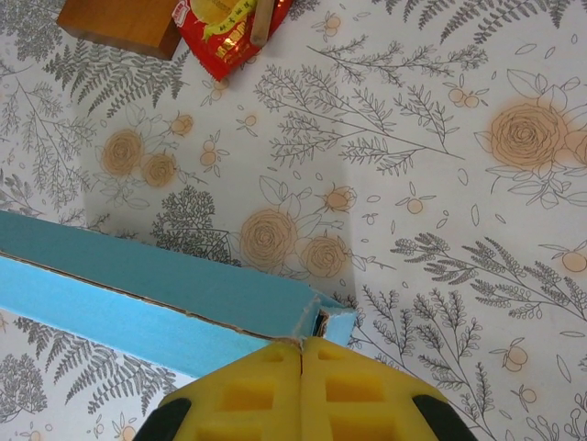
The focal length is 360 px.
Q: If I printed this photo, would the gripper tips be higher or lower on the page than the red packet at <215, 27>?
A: lower
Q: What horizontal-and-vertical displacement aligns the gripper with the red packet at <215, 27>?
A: 5.9 cm to the left and 9.0 cm up
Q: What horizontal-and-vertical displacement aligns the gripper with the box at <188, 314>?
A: 2.9 cm to the left and 1.0 cm up
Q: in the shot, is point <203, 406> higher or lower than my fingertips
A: lower
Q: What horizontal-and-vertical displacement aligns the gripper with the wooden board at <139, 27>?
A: 12.6 cm to the left and 9.2 cm up
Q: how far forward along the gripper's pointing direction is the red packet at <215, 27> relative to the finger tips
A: 22.9 cm
